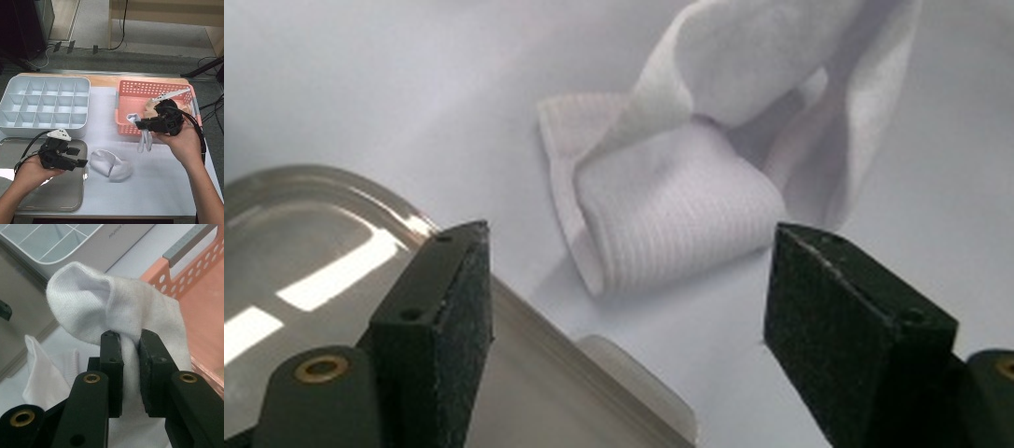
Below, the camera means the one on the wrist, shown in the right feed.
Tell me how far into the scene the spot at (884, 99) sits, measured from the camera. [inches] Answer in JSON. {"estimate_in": 6.7}
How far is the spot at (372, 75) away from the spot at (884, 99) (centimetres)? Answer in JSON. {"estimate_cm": 15.1}
